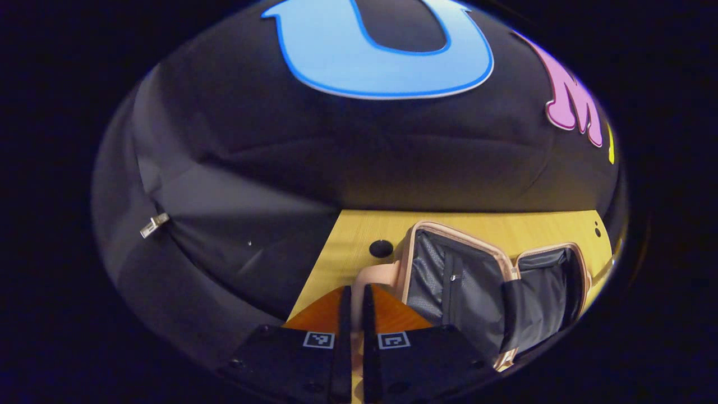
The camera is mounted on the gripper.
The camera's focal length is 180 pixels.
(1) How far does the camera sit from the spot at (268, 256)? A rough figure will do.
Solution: 20 inches
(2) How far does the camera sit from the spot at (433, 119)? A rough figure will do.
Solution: 9 inches
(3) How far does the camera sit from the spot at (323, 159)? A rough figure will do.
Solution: 13 inches
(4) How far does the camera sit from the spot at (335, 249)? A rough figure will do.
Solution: 17 inches
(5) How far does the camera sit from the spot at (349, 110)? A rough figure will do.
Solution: 9 inches
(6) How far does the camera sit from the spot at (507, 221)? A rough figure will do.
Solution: 16 inches
